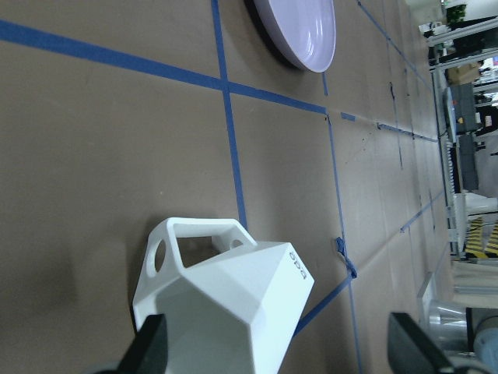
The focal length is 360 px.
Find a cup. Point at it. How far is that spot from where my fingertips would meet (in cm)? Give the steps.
Where the fingertips would meet: pixel (279, 318), depth ≈ 16.0 cm
Cup: pixel (226, 308), depth ≈ 17.9 cm
Ahead = object depth − fingertip depth = 17.9 − 16.0 = 1.9 cm
Right of the fingertips ≈ -2.5 cm
Down from the fingertips ≈ 0.2 cm
Straight-line distance = √(ahead² + right² + down²) = √(1.9² + (-2.5)² + 0.2²) = 3.1 cm
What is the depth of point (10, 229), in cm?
16.0
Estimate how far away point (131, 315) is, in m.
0.207
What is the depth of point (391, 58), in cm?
94.6
